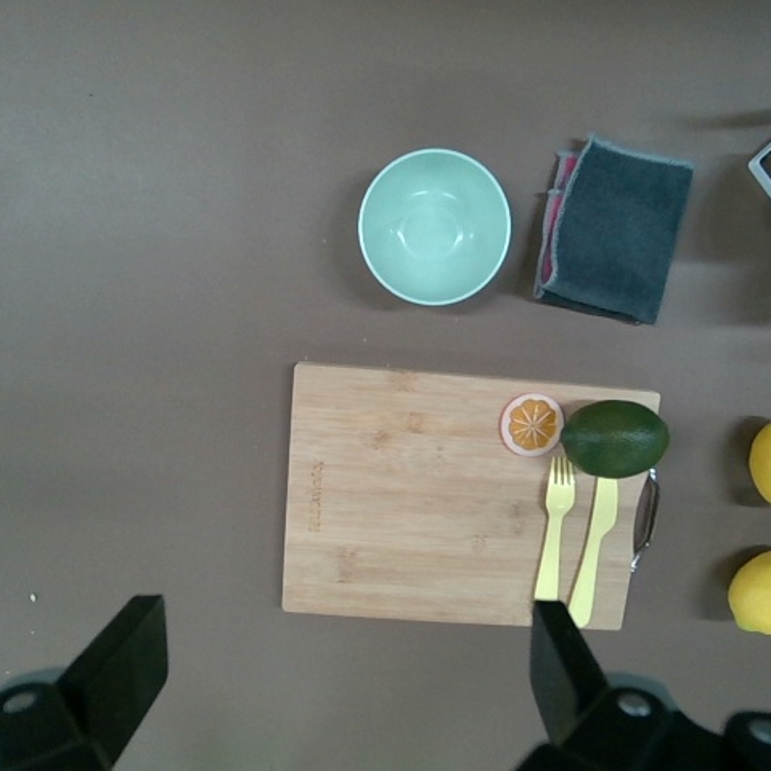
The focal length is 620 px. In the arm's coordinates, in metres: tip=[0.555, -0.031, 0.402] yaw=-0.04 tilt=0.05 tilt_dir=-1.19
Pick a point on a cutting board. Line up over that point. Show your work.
Cutting board: at (424, 500)
Where the gripper would land: (370, 385)
Gap right in the image ≈ 0.047 m
Gap up in the image ≈ -0.108 m
Image right, in the arm's axes = (cos(yaw), sin(yaw)) = (cos(-0.04), sin(-0.04)) = (0.999, -0.040)
Image up, in the arm's axes = (-sin(yaw), cos(yaw)) = (0.040, 0.999)
Move = gap right · image right + gap up · image up = 0.047 · (0.999, -0.040) + (-0.108) · (0.040, 0.999) = (0.043, -0.110) m
New position = tip + move = (0.555, -0.031) + (0.043, -0.110) = (0.598, -0.141) m
Distance to move = √(0.043² + (-0.110)²) = 0.118 m
Lined up before moving (within 0.02 m)? 0.118 ≥ 0.02, so no
